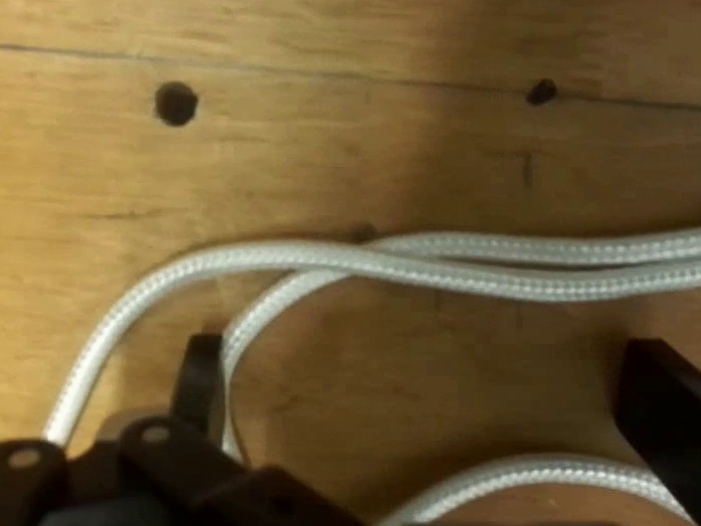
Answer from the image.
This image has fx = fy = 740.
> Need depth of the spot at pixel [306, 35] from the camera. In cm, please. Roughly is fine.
Around 16 cm
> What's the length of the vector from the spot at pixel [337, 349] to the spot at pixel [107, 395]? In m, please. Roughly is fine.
Around 0.05 m
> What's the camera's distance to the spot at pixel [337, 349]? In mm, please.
Around 165 mm
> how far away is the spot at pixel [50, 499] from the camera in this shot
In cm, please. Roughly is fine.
Around 10 cm
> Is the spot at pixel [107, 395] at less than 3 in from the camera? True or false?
False
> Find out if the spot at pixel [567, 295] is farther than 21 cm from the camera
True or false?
False
